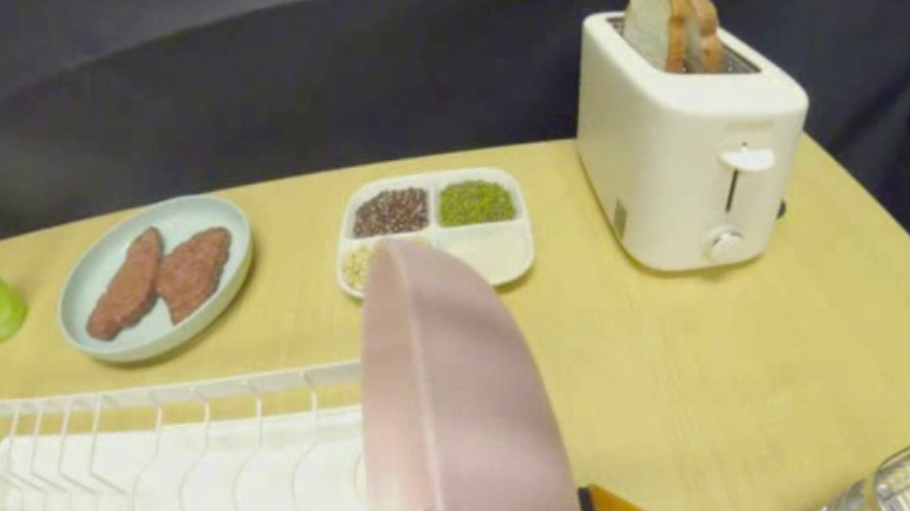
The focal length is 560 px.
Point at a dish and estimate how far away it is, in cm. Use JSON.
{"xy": [156, 277], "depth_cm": 43.7}
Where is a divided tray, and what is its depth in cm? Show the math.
Position in the image: (436, 228)
Edges: (338, 240), (531, 221)
Apparent span = sqrt((531 - 338)^2 + (240 - 221)^2) = 194 px
Physical span ≈ 17.7 cm
Distance from the camera = focal length * physical span / apparent span = 560 * 17.7 / 194 = 51.1 cm
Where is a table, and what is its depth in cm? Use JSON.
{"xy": [726, 387], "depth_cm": 36.2}
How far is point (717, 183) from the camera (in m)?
0.366
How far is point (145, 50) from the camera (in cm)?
46.1
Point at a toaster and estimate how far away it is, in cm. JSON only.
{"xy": [686, 145], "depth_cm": 34.8}
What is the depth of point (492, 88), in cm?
62.8
